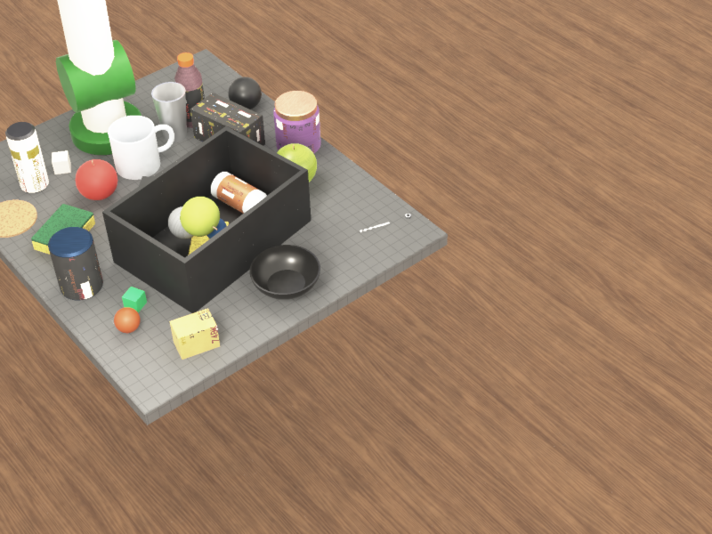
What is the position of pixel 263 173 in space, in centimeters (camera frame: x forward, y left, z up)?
(217.8, 16.7, 17.1)

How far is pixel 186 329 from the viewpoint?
1923 millimetres

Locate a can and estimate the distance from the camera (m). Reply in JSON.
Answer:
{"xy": [76, 262], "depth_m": 1.983}

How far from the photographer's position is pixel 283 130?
2261 millimetres

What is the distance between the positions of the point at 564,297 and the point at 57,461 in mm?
1373

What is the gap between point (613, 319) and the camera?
314.7 centimetres

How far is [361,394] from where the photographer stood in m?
2.98

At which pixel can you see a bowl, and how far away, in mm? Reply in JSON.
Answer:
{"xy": [285, 271], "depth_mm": 2081}

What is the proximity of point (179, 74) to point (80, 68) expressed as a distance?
0.632ft

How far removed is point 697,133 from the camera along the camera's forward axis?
12.124ft

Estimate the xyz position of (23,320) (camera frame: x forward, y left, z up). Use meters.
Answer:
(3.190, 0.885, -0.143)

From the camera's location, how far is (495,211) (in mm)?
3461

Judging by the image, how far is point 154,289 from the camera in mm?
2062

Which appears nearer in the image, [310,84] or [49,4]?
[310,84]

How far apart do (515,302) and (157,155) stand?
1265 millimetres

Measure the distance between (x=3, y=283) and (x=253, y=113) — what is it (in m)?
1.31

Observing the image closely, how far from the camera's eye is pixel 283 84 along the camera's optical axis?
3.92m

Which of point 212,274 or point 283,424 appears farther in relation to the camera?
point 283,424

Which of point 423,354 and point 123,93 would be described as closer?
point 123,93
